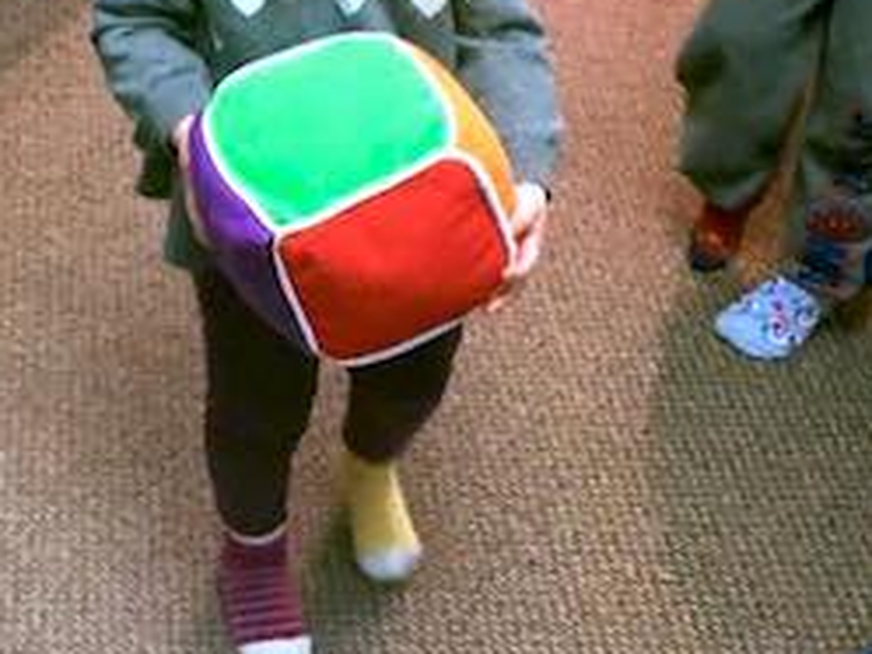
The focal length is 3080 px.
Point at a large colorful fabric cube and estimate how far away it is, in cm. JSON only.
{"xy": [351, 194], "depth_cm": 210.6}
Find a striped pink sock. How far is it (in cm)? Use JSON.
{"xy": [264, 603], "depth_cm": 252.3}
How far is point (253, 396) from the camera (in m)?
2.34
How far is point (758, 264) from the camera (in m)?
2.96
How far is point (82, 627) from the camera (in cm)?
254.0
